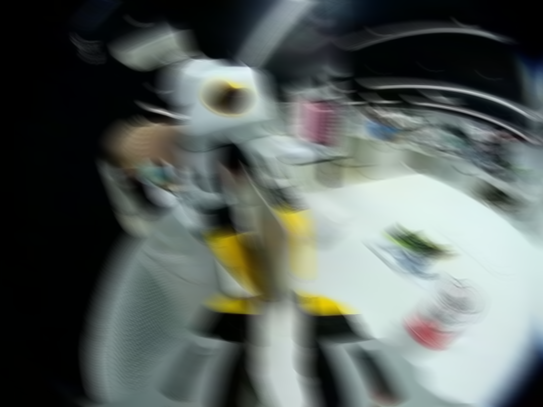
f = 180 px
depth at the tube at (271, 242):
8.7 centimetres
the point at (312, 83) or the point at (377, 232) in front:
The point at (377, 232)
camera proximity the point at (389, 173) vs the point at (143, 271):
The point at (143, 271)
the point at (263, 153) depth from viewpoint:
14.6 centimetres
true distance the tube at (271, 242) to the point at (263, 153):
8.8 centimetres
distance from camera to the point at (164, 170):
72.6 centimetres
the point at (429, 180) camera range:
77.6 centimetres
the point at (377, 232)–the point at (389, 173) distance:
246.4 centimetres
